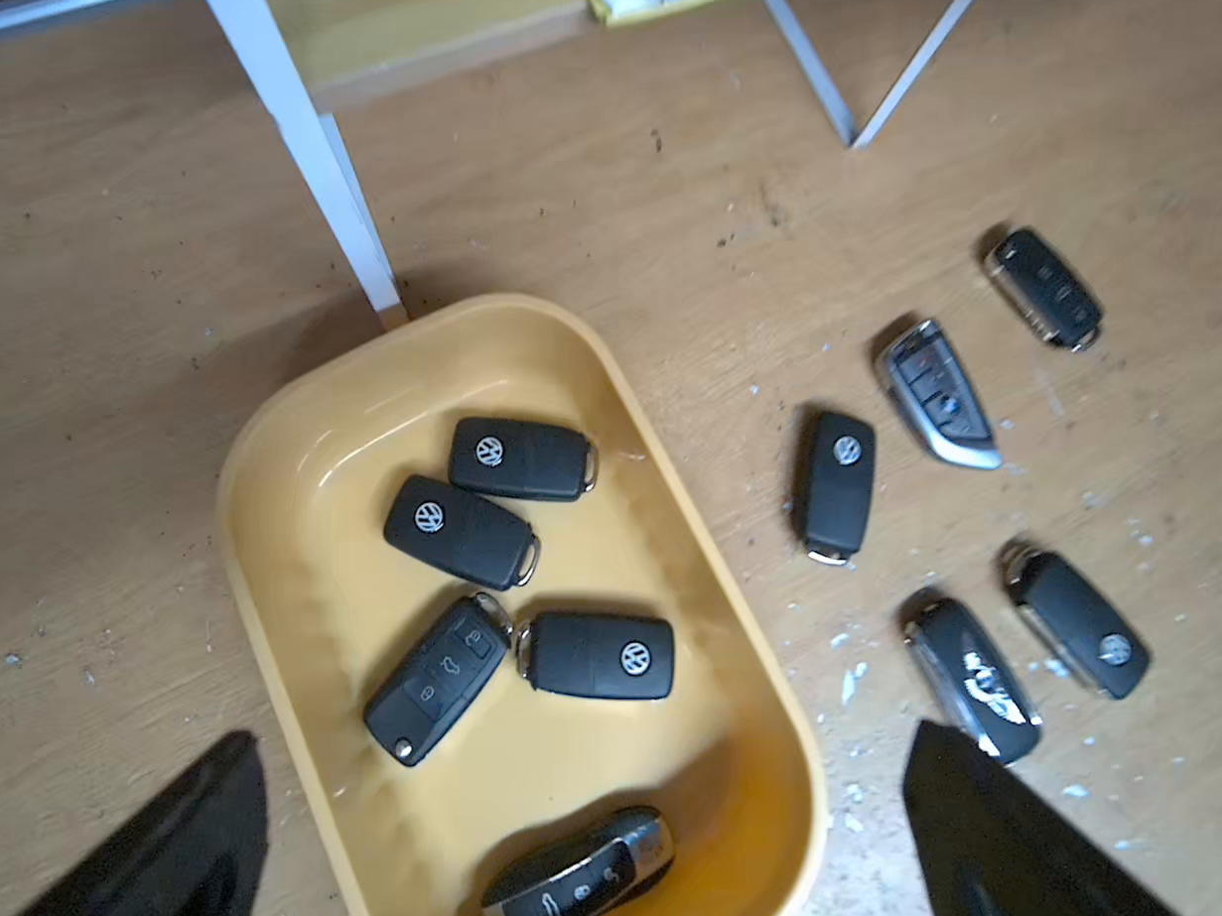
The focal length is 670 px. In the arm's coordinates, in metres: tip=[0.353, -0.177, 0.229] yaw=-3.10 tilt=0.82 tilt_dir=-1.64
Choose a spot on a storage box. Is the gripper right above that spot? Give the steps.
Storage box: at (262, 441)
Going straight down, the gripper lands at: (529, 678)
Gap right in the image: about -0.110 m
Gap up in the image: about 0.086 m
Image right, in the arm's axes = (cos(yaw), sin(yaw)) = (cos(-3.10), sin(-3.10)) = (-0.999, -0.042)
Image up, in the arm's axes = (-sin(yaw), cos(yaw)) = (0.042, -0.999)
Move = gap right * image right + gap up * image up = -0.110 * (-0.999, -0.042) + 0.086 * (0.042, -0.999) = (0.114, -0.081) m
New position = tip + move = (0.353, -0.177) + (0.114, -0.081) = (0.467, -0.258) m
Length of the move = sqrt(0.114^2 + (-0.081)^2) = 0.140 m
Lined up (within 0.02 m)? 0.140 >= 0.02, so no
